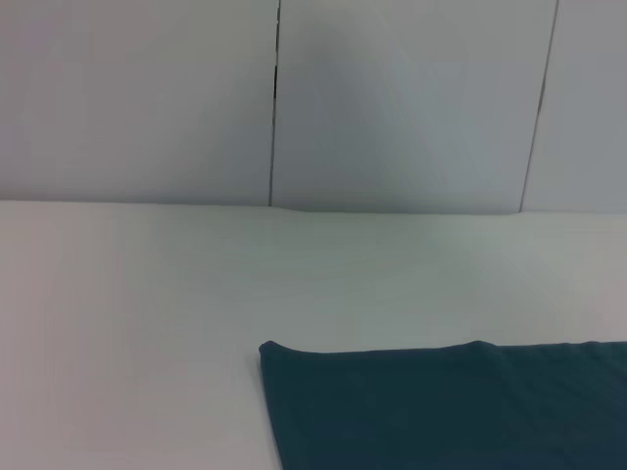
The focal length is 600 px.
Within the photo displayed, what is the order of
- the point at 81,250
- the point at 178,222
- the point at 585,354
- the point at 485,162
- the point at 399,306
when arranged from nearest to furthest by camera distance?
the point at 585,354 → the point at 399,306 → the point at 81,250 → the point at 178,222 → the point at 485,162

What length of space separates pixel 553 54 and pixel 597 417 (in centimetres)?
62.5

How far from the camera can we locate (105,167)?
0.846 m

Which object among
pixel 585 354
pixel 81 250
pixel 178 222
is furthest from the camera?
pixel 178 222

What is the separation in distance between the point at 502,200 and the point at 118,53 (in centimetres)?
60.6

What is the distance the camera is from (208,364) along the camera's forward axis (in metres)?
0.462

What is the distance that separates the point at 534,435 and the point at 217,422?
211mm

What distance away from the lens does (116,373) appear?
0.442m

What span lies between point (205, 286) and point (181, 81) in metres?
0.352

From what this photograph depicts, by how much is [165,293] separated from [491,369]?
308 mm

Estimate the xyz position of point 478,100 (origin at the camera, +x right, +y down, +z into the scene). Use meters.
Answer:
(0.253, -0.206, 0.889)

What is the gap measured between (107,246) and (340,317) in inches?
12.02

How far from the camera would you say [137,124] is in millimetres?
835

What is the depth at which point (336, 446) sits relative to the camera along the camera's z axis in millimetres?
377

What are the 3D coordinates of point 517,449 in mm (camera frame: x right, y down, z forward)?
(135, 136, 386)

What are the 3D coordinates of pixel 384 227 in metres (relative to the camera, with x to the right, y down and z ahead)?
(0.110, -0.016, 0.848)

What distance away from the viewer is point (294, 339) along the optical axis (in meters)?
0.510

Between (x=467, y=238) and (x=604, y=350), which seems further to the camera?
(x=467, y=238)

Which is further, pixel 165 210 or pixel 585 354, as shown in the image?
pixel 165 210

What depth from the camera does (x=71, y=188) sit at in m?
0.848

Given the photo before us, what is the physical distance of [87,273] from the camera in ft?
2.027

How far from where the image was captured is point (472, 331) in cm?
54.8
